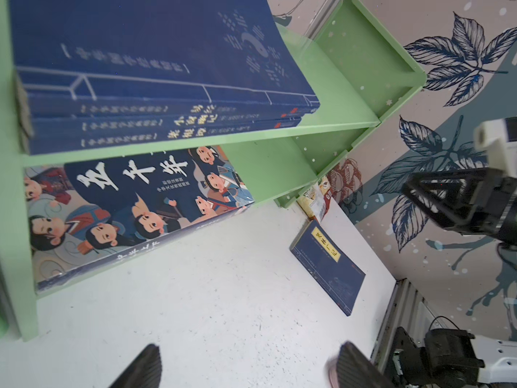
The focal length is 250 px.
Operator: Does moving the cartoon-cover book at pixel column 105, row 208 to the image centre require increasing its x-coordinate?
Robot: yes
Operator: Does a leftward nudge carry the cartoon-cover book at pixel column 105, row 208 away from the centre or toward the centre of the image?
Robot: away from the centre
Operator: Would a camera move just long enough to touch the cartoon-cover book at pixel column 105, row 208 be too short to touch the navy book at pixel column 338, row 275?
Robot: yes
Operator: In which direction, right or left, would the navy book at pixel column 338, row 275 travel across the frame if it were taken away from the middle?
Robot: right
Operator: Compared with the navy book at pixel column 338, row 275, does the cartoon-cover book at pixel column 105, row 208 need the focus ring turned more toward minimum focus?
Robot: yes
